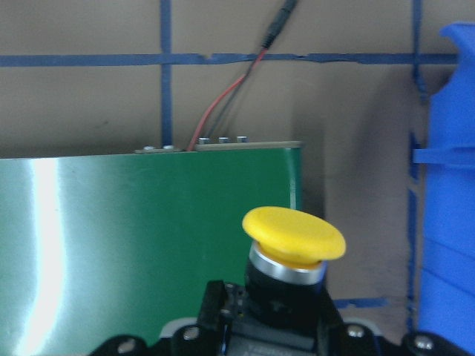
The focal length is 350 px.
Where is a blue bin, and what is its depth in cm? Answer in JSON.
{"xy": [447, 278], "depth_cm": 29.9}
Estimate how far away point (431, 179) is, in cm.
32.9
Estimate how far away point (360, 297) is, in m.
0.35
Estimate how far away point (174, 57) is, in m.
0.32
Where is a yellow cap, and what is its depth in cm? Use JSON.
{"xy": [294, 237], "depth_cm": 13.1}
